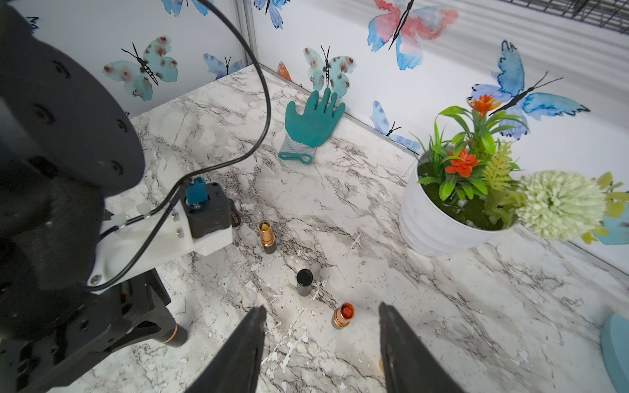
The teal glove at pixel (311,127) lies to the gripper's left.
For alignment with the glittery gold cylindrical lipstick tube at pixel (267,238), the direction of travel is left.
The remaining forward travel before the fingers are even with the glittery gold cylindrical lipstick tube at pixel (267,238) is 0.17 m.
